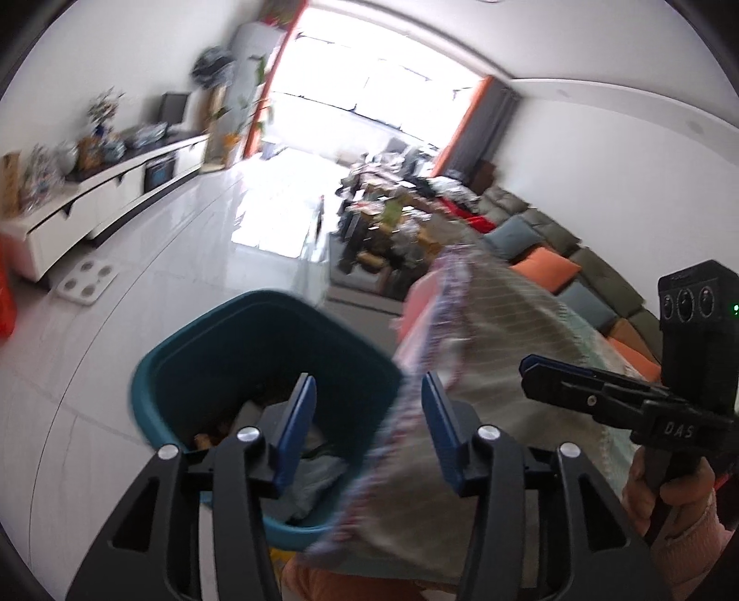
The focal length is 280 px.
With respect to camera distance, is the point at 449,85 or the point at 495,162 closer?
the point at 495,162

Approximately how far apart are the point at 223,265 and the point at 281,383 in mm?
1238

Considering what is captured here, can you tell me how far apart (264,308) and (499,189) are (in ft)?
10.415

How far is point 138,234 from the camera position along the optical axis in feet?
3.886

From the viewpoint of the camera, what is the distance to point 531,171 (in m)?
2.563

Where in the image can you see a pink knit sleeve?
[693, 536]

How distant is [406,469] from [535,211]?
9.043ft

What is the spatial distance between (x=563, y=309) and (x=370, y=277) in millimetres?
696

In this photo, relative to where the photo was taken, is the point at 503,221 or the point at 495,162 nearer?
the point at 503,221

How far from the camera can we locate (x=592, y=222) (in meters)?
1.787

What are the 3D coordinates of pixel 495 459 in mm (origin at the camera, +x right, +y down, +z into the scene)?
(33, 41, 63)

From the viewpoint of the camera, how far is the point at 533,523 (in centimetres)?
11.5

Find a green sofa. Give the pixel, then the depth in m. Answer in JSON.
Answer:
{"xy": [578, 259], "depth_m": 1.675}

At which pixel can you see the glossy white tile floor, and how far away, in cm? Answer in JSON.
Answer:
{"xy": [139, 324], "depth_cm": 82.1}

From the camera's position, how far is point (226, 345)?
0.244m

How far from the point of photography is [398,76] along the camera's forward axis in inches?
140.22

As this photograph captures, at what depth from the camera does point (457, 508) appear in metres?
0.113

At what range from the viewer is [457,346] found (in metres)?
0.215

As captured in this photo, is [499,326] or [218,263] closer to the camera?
[499,326]

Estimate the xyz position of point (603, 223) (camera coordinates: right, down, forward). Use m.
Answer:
(1.910, -0.686, 1.677)
